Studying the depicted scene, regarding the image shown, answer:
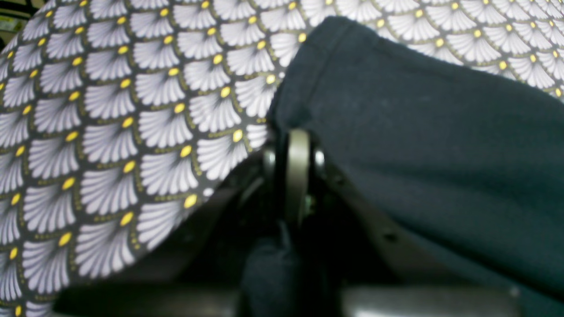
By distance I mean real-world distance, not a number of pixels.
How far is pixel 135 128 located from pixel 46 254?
69 millimetres

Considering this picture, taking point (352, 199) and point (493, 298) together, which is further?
point (352, 199)

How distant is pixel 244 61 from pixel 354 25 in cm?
7.0

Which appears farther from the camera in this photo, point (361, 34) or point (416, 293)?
point (361, 34)

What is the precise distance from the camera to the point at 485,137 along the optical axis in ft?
0.380

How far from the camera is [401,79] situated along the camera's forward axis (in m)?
0.132

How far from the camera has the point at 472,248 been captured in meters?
0.099

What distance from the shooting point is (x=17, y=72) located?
5.73 inches

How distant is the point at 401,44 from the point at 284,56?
7.0 cm

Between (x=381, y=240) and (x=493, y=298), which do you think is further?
(x=381, y=240)

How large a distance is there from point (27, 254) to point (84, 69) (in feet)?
0.351

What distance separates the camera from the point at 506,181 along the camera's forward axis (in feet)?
0.352

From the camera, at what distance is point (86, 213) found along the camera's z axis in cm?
11.2

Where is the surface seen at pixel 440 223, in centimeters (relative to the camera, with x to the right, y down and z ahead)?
(6.7, 2.7, 10.3)

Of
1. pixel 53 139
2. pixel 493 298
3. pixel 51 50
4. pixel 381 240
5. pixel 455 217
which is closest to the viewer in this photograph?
pixel 493 298

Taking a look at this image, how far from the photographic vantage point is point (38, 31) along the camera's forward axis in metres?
0.158

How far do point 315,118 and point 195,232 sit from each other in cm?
8.3

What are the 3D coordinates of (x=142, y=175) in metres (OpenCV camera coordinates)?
(-0.072, 0.007, 0.119)

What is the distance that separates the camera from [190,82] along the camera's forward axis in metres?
0.141

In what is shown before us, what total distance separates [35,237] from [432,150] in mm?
190

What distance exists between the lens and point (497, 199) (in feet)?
0.346

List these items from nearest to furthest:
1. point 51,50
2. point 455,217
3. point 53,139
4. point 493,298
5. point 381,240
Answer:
point 493,298, point 381,240, point 455,217, point 53,139, point 51,50

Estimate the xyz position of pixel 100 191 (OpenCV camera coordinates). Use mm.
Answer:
(-91, 15, 116)
